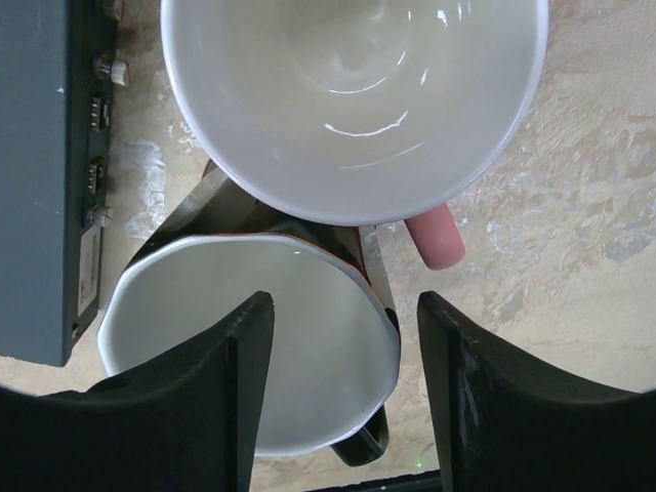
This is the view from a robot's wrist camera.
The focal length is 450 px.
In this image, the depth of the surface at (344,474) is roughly 33.9 centimetres.
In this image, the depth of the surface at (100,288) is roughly 25.7 centimetres.
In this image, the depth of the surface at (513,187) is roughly 22.4 centimetres.
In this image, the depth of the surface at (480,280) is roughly 25.1 centimetres.
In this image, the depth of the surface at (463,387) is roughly 9.2 centimetres.
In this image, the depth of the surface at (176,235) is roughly 11.5 centimetres.
